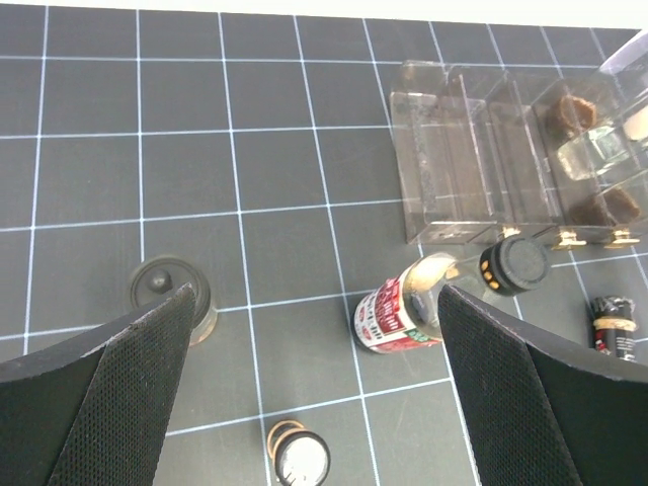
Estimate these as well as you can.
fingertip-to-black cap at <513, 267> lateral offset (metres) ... right: 0.102
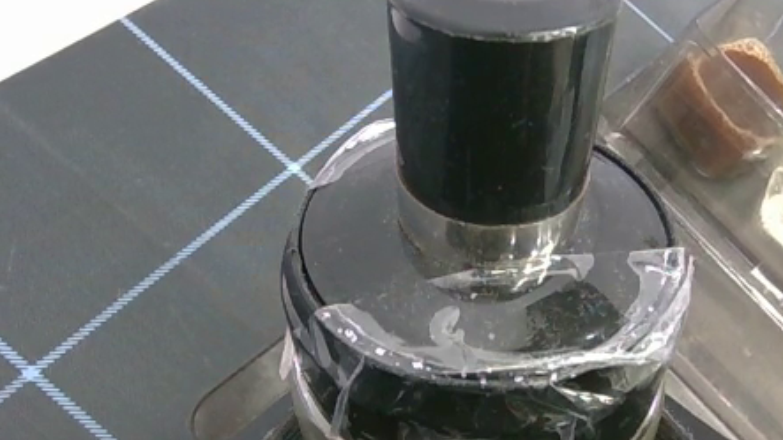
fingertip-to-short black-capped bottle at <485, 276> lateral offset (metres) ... right: 0.002
